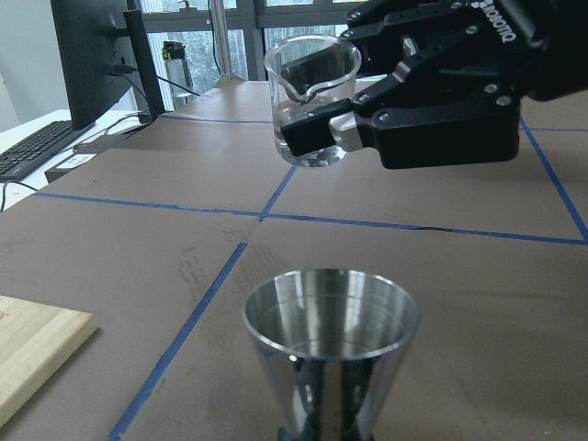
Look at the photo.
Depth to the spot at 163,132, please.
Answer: Depth: 36.7 inches.
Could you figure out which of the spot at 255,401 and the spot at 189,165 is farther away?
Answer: The spot at 189,165 is further.
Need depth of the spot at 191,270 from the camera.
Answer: Somewhere near 19.2 inches.
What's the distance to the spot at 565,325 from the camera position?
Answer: 15.1 inches from the camera.
